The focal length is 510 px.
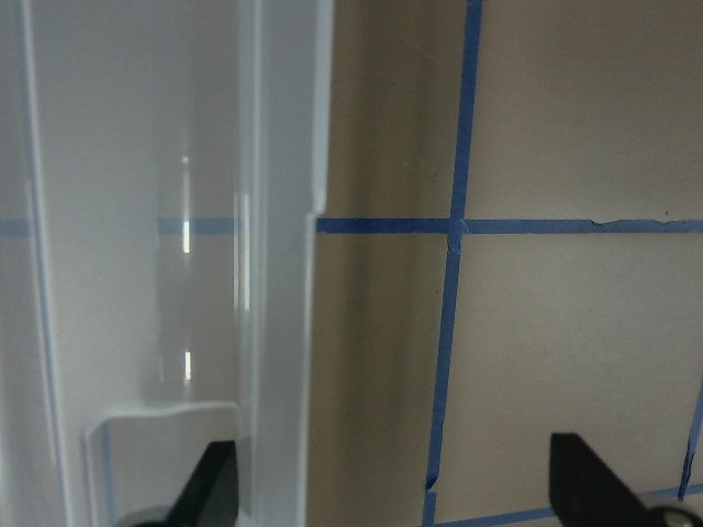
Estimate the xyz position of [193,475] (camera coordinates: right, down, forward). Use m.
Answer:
(-0.039, 0.051, 0.124)

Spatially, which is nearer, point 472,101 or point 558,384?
point 472,101

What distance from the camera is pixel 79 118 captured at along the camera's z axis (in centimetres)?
27.0

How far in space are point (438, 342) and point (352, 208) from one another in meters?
0.115

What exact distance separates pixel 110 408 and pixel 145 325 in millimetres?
59

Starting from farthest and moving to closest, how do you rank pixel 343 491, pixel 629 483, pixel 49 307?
pixel 629 483, pixel 343 491, pixel 49 307

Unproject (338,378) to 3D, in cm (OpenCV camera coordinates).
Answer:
(-1.0, 7.7, 34.7)

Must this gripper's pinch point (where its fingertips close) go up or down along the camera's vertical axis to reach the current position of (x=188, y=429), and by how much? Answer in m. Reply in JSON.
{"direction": "down", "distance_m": 0.049}

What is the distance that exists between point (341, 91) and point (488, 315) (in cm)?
18.3

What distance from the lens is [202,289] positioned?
30.9cm

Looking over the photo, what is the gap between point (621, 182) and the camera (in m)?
0.358

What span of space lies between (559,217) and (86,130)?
0.984 feet

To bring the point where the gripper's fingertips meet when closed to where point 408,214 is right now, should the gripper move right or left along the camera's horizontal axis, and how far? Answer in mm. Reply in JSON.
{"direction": "right", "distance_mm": 23}

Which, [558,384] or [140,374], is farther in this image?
[558,384]

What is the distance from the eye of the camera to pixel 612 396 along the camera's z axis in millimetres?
408

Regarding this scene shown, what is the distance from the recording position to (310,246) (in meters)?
0.318

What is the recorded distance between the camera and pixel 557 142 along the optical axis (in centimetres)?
33.8

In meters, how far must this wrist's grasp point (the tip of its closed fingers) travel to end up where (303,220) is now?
0.180

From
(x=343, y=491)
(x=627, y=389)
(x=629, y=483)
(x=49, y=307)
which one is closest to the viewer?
(x=49, y=307)

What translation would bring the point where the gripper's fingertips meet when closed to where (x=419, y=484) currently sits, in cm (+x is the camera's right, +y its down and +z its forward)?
(3.8, 10.9, 22.6)

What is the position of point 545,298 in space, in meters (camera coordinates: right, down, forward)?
(0.139, 0.024, 0.369)

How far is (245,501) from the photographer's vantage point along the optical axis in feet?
1.165

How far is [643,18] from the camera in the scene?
329mm

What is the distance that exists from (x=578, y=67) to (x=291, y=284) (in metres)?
0.231

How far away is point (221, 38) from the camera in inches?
10.84

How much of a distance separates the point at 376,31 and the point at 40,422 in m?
0.307

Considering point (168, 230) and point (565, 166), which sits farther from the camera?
point (565, 166)
